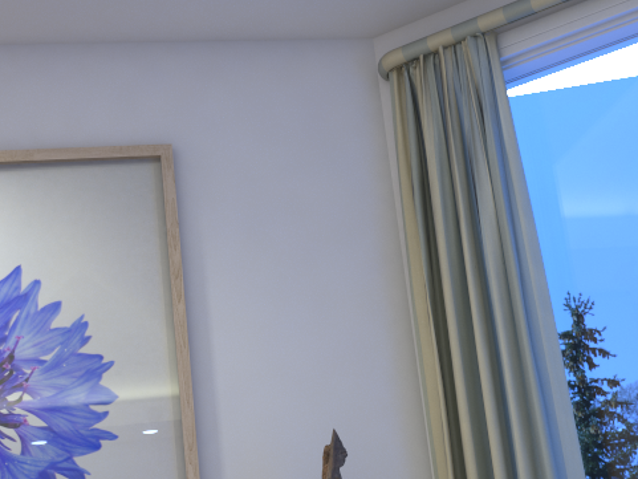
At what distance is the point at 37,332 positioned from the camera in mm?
2906

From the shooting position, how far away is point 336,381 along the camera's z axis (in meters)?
2.98

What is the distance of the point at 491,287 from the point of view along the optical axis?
2836mm

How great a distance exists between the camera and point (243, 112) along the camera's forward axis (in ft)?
10.4

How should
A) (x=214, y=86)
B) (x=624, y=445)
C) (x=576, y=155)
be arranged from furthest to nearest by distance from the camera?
(x=214, y=86) → (x=576, y=155) → (x=624, y=445)

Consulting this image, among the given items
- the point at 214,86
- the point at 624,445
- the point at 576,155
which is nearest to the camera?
the point at 624,445

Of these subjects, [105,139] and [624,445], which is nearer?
[624,445]

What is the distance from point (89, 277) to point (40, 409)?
1.12ft

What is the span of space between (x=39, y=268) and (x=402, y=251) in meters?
0.92

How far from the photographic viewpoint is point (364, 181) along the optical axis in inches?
124

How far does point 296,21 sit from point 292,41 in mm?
102

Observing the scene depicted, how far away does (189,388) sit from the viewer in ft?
9.48

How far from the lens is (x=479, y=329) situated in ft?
9.28

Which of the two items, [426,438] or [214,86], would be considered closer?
[426,438]

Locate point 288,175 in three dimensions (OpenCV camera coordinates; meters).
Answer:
(-0.08, -0.17, 3.14)

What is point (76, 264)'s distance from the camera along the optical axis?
2.97 meters

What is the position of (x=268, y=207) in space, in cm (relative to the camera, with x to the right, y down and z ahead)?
(-13, -8, 310)

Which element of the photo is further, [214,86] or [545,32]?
[214,86]

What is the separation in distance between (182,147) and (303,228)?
0.38 metres

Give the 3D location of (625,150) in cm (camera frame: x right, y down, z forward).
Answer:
(76, -22, 287)

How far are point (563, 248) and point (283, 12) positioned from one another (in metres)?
0.96

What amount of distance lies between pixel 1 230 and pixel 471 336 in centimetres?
118

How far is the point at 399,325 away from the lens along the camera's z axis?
305 cm
